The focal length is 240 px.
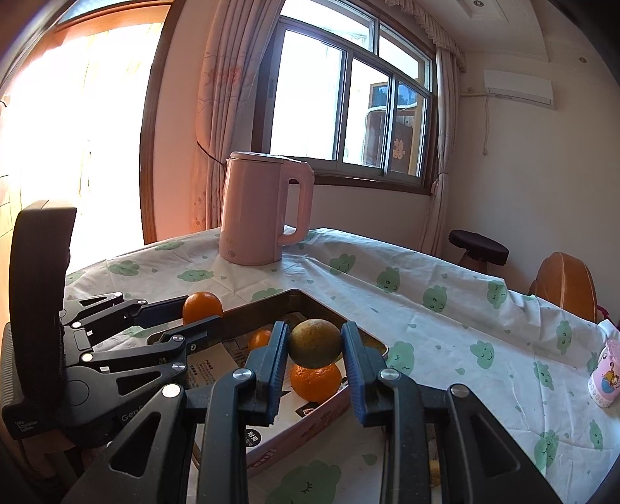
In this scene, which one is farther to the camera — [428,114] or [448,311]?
[428,114]

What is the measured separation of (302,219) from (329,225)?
1.10 meters

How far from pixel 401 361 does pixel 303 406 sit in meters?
0.13

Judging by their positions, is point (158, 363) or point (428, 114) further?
point (428, 114)

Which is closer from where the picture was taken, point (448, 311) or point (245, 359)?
point (245, 359)

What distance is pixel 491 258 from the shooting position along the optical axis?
60.64 inches

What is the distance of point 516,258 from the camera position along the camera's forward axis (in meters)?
1.68

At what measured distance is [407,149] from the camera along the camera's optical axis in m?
1.88

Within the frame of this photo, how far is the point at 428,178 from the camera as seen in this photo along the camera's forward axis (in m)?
2.03

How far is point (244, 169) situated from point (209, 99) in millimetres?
709

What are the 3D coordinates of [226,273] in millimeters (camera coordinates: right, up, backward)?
(-157, -11, -415)

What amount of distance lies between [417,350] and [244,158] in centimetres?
41.5

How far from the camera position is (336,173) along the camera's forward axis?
1.47m

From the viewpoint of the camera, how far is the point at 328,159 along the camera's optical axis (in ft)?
4.58

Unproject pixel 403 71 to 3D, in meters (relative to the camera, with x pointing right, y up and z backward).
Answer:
(0.858, 1.839, -1.547)

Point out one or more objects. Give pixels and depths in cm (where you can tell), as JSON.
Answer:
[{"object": "yellow-green fruit", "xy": [315, 342], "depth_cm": 10.5}, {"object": "pink cup", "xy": [604, 374]}, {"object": "orange", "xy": [315, 381], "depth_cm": 18.8}]

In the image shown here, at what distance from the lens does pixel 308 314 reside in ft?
1.00

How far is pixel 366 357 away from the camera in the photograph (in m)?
0.09
